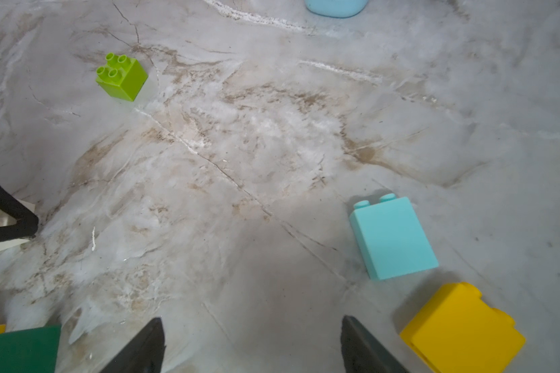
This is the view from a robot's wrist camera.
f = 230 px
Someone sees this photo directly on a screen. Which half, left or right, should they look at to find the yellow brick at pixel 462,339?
right
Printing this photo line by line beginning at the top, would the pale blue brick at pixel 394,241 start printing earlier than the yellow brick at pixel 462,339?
yes
